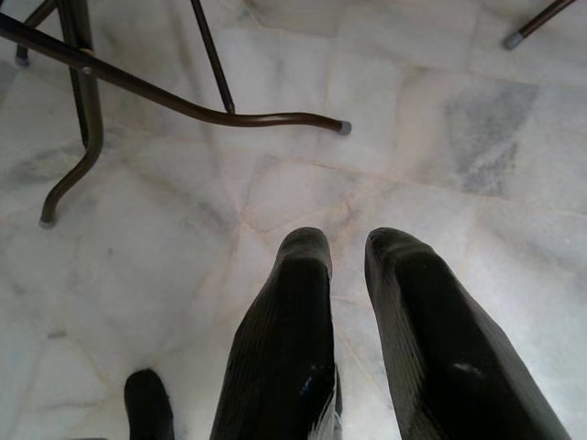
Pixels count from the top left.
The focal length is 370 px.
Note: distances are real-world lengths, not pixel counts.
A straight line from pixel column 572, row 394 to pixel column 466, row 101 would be 55.2 centimetres long.
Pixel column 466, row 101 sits 75.1 centimetres from the camera.
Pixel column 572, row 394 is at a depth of 59.0 centimetres.
